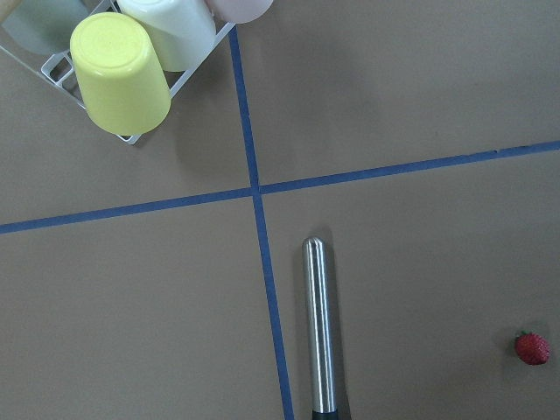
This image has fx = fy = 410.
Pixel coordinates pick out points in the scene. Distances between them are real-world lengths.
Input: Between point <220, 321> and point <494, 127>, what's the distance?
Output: approx. 14.4 in
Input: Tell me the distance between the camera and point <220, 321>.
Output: approx. 17.1 in
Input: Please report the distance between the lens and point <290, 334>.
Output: approx. 17.0 in
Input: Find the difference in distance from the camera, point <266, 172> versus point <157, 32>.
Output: approx. 4.8 in
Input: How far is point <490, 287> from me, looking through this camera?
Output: approx. 17.0 in
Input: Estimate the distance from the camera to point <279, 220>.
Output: approx. 17.4 in
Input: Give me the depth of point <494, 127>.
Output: approx. 17.6 in
